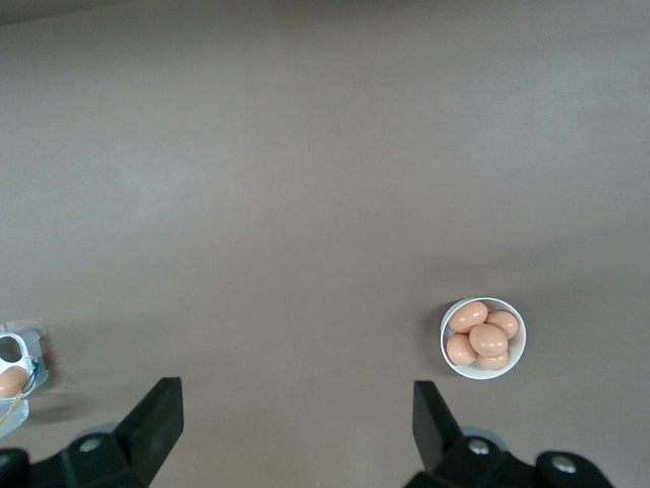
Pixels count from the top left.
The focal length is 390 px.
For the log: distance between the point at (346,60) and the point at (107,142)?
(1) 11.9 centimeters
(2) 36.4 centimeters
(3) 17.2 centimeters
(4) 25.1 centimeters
2
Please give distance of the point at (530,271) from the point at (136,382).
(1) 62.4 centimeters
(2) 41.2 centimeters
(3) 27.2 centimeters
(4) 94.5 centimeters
1
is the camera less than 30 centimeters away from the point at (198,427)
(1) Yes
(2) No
2
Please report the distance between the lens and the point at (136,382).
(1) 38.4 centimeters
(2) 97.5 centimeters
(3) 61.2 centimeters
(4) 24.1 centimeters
3
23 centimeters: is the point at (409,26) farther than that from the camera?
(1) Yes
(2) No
1
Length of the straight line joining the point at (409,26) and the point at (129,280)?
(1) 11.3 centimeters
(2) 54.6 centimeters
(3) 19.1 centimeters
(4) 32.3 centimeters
2
